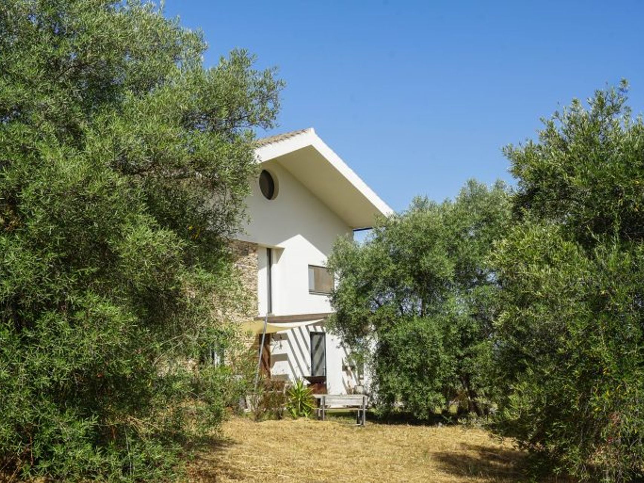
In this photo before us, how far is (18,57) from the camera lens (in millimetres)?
7378

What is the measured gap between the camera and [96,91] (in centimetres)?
837

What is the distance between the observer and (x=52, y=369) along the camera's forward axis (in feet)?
21.3

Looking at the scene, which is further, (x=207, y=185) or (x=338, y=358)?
(x=338, y=358)

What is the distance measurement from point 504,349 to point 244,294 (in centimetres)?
368

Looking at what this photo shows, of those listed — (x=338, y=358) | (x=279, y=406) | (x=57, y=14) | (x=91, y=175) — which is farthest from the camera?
(x=338, y=358)

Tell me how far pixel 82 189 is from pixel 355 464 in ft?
22.7

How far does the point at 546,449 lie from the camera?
8.56 m

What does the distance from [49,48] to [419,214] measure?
11.1 metres

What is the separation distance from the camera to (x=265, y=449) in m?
12.1

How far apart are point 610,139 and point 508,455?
22.0ft

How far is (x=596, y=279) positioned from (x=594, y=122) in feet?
7.83

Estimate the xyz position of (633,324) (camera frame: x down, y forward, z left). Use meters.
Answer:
(0.86, 6.88, -3.22)

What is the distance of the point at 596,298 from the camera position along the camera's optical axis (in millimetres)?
7026

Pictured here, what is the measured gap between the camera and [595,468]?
722cm

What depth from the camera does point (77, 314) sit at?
253 inches

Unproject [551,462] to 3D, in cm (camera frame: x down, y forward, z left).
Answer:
(286, 863, -296)

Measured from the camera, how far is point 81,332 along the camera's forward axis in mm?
6420

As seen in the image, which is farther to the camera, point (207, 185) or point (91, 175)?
point (207, 185)

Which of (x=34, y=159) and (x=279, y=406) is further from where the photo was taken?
(x=279, y=406)

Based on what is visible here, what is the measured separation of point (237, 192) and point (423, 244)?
8952 millimetres

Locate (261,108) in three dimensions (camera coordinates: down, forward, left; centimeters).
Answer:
(-183, 930, 83)

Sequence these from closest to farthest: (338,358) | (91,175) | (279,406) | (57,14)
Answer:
1. (91,175)
2. (57,14)
3. (279,406)
4. (338,358)
